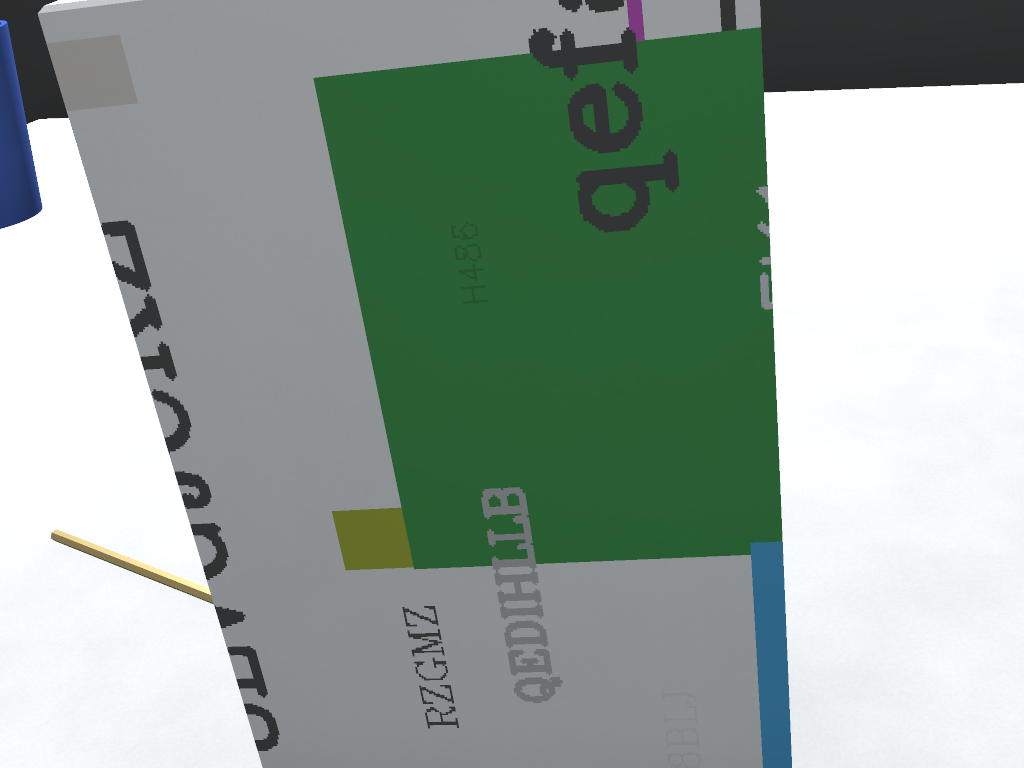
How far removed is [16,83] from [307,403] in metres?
0.575

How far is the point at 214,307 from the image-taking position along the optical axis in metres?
0.178

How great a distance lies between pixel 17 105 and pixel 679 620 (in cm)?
60.0

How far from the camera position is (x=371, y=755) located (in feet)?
0.706

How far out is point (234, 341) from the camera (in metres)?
0.180

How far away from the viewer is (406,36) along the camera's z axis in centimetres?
15.7

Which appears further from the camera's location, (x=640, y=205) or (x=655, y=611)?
(x=655, y=611)

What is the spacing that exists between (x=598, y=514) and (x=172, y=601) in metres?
0.177

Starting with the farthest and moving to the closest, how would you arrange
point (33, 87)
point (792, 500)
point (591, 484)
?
point (33, 87) → point (792, 500) → point (591, 484)

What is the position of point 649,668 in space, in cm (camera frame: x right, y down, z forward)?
(2.3, 4.7, 19.9)

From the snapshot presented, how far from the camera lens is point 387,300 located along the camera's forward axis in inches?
6.86

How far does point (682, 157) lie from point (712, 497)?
0.053 m

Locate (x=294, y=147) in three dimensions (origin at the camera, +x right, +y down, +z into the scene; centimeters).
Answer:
(-3.0, -3.2, 16.5)

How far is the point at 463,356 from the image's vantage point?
6.96 inches

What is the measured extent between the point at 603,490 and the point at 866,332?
0.256m

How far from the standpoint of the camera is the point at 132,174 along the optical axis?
170mm

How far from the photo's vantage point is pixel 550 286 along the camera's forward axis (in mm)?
170

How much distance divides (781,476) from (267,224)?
0.678ft

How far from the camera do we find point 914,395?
37.0cm

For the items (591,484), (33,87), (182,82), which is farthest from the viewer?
(33,87)

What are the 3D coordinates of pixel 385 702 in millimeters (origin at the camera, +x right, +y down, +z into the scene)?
(-22, 55, 209)

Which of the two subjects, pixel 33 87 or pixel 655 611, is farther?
pixel 33 87
